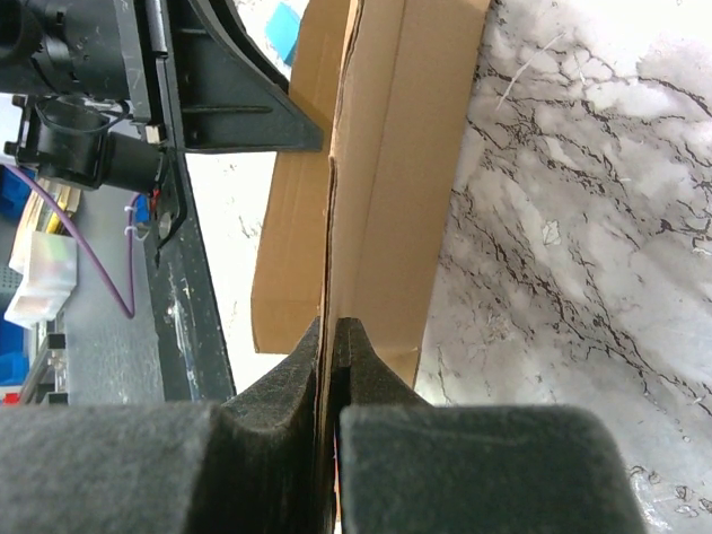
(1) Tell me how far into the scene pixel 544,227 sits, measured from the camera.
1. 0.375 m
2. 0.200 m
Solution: 2
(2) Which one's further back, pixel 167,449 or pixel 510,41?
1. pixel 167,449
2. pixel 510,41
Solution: 2
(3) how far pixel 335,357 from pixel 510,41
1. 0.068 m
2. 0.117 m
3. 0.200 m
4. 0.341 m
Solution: 3
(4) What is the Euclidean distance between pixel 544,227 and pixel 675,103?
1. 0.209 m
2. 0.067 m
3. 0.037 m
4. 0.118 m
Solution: 2
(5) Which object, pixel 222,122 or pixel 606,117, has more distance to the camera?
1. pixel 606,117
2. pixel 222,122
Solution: 2
